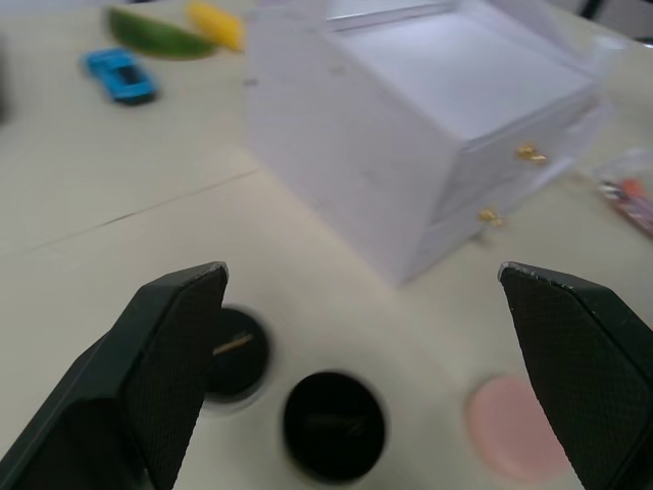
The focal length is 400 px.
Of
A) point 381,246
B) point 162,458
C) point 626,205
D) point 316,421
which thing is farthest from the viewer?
point 626,205

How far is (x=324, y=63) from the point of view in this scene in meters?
0.238

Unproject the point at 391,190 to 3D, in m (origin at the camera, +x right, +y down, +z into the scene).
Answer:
(0.040, -0.031, 0.243)

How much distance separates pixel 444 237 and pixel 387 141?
89mm

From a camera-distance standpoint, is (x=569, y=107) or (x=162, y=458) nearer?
(x=162, y=458)

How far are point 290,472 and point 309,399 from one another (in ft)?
0.114

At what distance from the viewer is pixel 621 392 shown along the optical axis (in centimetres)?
6.1

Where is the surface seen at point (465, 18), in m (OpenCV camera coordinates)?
(0.118, -0.187, 0.335)

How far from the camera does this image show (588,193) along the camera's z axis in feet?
1.362

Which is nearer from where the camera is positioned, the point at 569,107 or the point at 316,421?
the point at 316,421

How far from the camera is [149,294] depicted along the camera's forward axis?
73mm

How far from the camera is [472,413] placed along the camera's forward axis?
0.791 ft

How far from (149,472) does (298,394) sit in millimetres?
144

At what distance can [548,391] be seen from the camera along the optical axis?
79 mm

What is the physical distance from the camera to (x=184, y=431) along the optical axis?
7.3 cm

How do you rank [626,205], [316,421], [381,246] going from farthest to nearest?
[626,205], [381,246], [316,421]

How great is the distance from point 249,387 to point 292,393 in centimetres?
2.5

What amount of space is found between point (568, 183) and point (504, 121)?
254mm

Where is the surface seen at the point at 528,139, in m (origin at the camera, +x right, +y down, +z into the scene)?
(0.134, -0.068, 0.265)

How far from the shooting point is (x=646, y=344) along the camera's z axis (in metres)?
0.061

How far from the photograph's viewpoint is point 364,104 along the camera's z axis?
230mm

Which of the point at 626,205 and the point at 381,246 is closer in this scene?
the point at 381,246

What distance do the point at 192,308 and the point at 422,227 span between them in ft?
0.599
